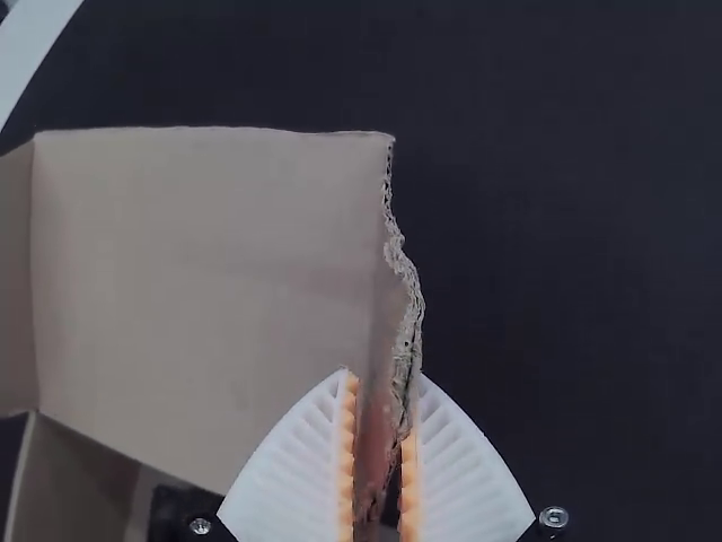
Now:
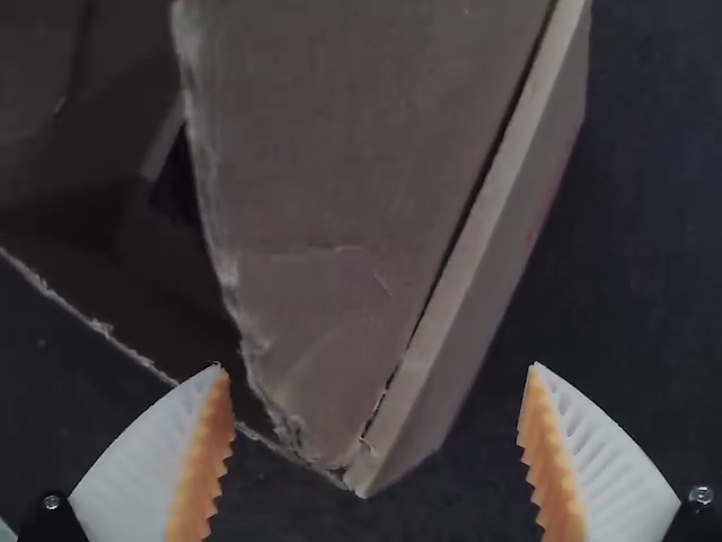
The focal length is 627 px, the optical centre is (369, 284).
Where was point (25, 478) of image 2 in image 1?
out of view
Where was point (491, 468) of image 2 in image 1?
out of view
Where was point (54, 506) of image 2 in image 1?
on the gripper
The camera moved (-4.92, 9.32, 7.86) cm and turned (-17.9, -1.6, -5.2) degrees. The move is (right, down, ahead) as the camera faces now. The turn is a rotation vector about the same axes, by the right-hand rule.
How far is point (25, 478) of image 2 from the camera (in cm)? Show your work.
Match in image 1: out of view, so can't triangulate
Estimated depth ~ 27.2 cm
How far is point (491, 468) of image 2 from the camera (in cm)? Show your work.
Match in image 1: out of view, so can't triangulate
Estimated depth ~ 20.4 cm
